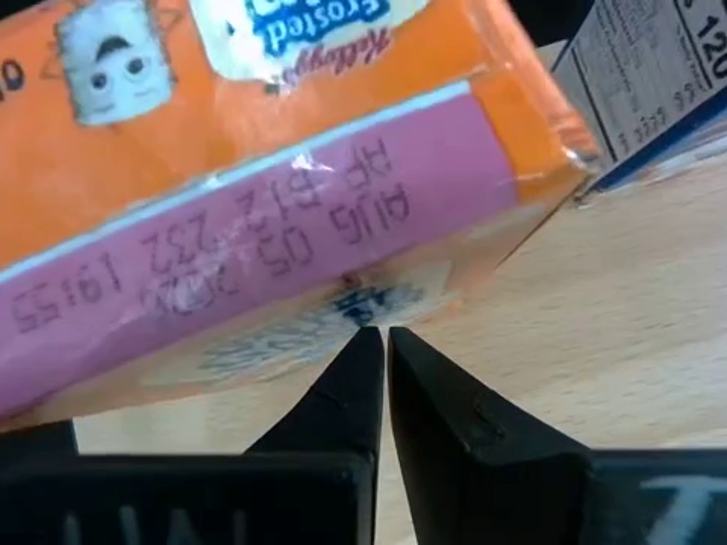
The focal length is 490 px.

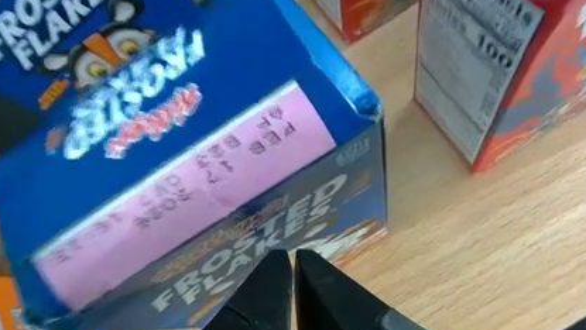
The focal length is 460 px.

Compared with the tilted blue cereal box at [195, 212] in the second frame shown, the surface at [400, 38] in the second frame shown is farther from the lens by 5.2 inches.
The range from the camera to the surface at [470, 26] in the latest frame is 4.6 inches.
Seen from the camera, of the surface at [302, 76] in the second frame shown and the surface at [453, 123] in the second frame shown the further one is the surface at [453, 123] in the second frame shown.
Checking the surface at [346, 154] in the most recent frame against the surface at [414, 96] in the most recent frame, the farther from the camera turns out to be the surface at [414, 96] in the most recent frame.
